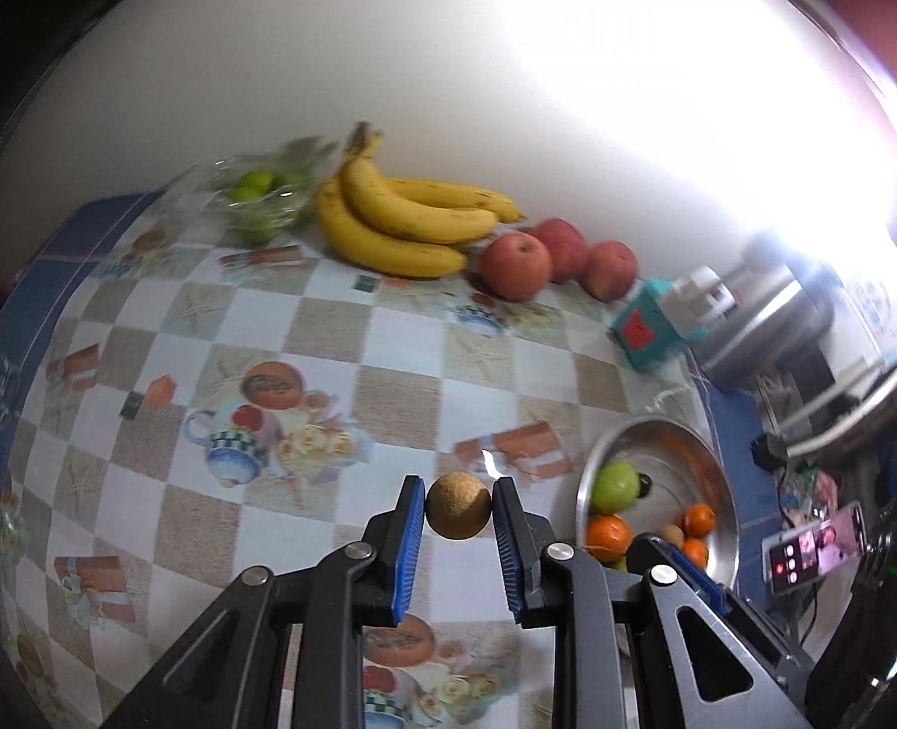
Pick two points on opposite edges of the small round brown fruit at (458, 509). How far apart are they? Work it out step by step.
Real span ≈ 2.6 cm
Opposite edges: (458, 471), (458, 540)
Span in the image = 540 - 471 = 69 px
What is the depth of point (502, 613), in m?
0.21
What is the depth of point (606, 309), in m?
0.41
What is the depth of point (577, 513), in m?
0.23
